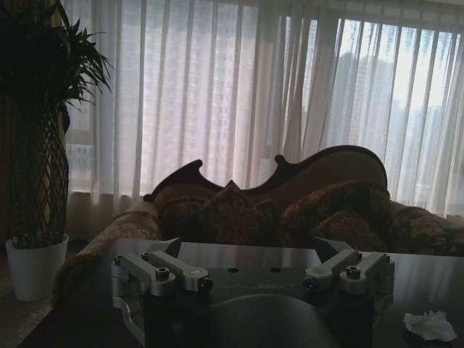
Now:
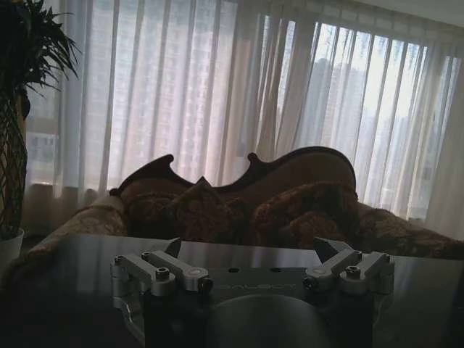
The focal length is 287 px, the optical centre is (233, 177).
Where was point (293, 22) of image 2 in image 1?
[315, 21]
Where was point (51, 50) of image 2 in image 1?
[87, 67]
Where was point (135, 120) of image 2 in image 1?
[164, 128]
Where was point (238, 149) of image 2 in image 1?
[264, 151]
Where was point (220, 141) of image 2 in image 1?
[247, 144]
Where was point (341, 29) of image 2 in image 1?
[366, 24]
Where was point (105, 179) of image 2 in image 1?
[138, 185]
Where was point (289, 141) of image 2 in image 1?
[316, 140]
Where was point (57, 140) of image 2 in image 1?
[93, 150]
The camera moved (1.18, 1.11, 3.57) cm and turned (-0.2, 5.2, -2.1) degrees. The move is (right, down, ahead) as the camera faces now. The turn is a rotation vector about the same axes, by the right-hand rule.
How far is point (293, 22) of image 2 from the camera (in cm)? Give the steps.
Match in image 1: (315, 21)
Lens distortion: small
Corrected for the turn = (315, 21) rotated by (0.2, -5.2, 2.1) degrees = (293, 26)
Shift in y = 26 - 22 = 4 px, too small to triangulate
Depth by eye ≈ 251.1 cm
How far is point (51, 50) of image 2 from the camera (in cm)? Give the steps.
Match in image 1: (87, 67)
Lens distortion: small
Corrected for the turn = (87, 67) rotated by (0.2, -5.2, 2.1) degrees = (57, 54)
Shift in x = 57 - 51 = 6 px, too small to triangulate
Depth by eye ≈ 177.4 cm
